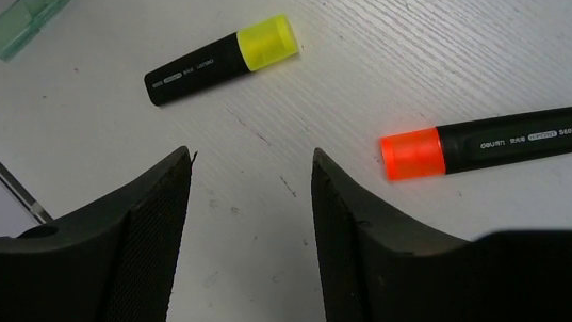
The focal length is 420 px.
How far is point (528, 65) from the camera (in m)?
0.23
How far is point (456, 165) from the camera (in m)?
0.23
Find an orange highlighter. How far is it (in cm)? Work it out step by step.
Pixel: (500, 141)
Edge pixels: (480, 120), (488, 166)
Size in pixels = sqrt((488 - 480)**2 + (166 - 120)**2) = 47 px
Actual size ~ 2.5 cm
Distance = focal length * actual size / size in pixels = 420 * 2.5 / 47 = 22.3 cm
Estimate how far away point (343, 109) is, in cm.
25.8
